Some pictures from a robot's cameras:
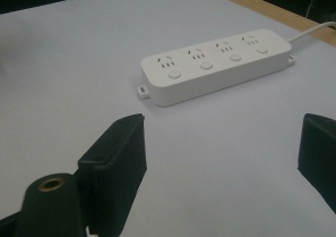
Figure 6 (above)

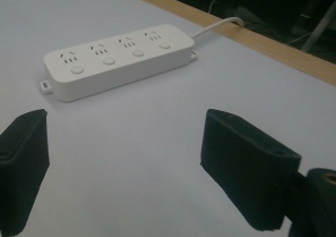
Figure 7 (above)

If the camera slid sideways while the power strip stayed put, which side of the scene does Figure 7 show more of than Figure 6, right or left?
right
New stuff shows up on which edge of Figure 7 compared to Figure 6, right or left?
right
